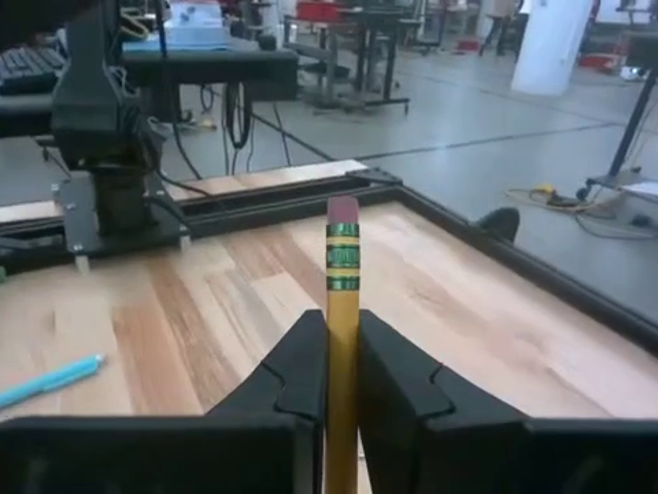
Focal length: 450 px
(1) Is the surface at column 443, row 468 out past 1 inch from the camera?
Solution: yes
(2) How far is the surface at column 184, row 218 to the surface at column 361, row 349? Give it in inches. Round it.
Solution: 17
(3) quick check: the surface at column 361, row 349 or the surface at column 184, row 218 closer to cam?
Solution: surface at column 361, row 349
(4) Is the surface at column 104, row 332 nearer the camera than the surface at column 647, row 192 is?
Solution: yes
(5) Let me know the depth of the surface at column 221, row 56. Give it in inches. Round it.
Solution: 36
(6) Depth to the surface at column 651, row 40, please. Give it in inches. Round it.
Solution: 106
